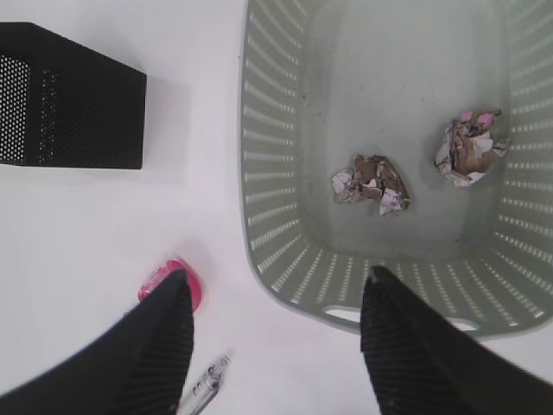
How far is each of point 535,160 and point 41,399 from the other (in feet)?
0.808

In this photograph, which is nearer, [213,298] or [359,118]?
[359,118]

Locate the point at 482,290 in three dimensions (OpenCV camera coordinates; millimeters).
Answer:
(107, 52, 224)

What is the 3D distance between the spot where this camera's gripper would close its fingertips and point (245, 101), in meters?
0.116

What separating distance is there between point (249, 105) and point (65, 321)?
0.810ft

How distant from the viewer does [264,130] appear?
0.239m

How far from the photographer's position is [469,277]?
24.3cm

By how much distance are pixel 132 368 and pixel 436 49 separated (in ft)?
0.868

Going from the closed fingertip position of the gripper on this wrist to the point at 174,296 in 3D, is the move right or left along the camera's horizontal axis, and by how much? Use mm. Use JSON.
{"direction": "left", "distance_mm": 23}

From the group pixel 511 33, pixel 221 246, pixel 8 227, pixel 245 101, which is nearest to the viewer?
pixel 245 101

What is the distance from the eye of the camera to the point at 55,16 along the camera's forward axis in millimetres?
337

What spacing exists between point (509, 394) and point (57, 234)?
34.9 centimetres

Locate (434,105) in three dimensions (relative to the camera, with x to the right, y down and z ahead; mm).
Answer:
(100, -55, 273)

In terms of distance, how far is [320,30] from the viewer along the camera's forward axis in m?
0.288

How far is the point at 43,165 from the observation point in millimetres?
231

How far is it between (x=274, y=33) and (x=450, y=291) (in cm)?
17.3

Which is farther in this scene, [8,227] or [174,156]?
[8,227]

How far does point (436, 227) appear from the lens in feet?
0.897

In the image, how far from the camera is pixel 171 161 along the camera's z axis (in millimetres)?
317

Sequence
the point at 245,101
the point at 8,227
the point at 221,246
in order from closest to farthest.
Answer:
the point at 245,101 → the point at 221,246 → the point at 8,227

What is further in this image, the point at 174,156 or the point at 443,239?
the point at 174,156

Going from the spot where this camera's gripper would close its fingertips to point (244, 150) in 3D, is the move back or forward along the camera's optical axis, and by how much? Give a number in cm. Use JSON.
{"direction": "forward", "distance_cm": 9.2}

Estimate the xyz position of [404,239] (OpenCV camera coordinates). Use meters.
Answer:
(0.083, 0.031, 0.278)

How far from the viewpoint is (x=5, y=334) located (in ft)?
1.163

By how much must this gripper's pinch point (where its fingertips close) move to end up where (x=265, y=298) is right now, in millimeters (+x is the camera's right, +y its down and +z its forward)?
(-8, 51, 182)

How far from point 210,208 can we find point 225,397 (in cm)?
13.8

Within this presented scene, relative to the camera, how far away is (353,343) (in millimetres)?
289
